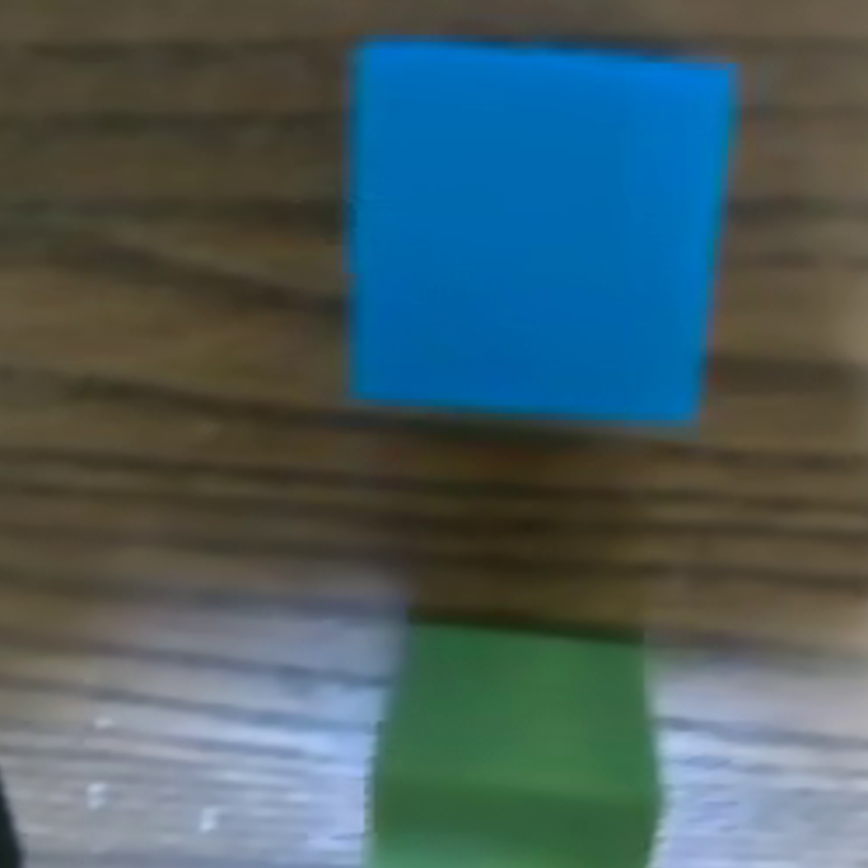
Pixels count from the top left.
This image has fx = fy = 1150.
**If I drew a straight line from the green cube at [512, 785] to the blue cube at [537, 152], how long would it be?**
5.3 cm

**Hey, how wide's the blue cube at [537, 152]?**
2.6 cm

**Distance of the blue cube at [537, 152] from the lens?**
7.9 cm

